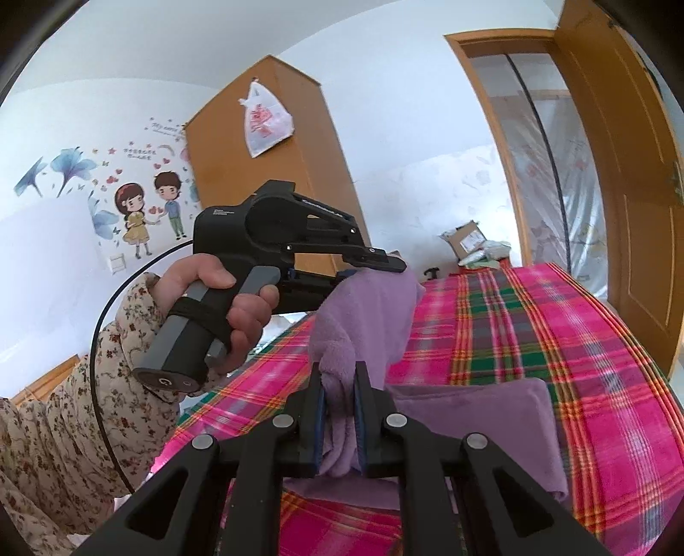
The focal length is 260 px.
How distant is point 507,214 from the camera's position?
1.253 metres

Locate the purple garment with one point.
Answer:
[368,317]

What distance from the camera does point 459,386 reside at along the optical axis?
273 millimetres

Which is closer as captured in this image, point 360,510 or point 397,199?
point 360,510

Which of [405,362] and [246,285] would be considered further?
[405,362]

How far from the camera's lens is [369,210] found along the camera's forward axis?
160.2cm

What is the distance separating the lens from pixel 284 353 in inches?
21.90

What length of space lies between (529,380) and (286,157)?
4.059 feet

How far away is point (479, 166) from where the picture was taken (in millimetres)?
1216

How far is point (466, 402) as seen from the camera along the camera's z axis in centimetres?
23.2

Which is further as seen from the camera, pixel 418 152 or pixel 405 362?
pixel 418 152

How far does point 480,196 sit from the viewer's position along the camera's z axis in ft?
4.198

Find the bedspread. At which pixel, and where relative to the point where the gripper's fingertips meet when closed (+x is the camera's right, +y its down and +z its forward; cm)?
(556, 342), offset (31.4, 2.6, 14.9)

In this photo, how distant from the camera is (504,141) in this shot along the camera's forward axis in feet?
3.566

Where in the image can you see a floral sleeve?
[64, 419]

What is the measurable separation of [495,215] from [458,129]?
21.78 inches

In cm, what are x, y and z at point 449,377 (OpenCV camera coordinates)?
(14.9, 10.5, 31.9)

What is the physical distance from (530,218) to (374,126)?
1.211 meters

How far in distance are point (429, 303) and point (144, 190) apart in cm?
155.6

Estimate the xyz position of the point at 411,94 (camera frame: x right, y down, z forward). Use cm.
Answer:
(44.4, -124.7, 119.0)

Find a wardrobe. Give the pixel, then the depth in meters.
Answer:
(274, 171), 1.138 meters

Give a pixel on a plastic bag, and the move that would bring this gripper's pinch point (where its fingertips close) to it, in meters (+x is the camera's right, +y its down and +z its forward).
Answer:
[265,124], offset (-0.329, -0.822, 0.828)
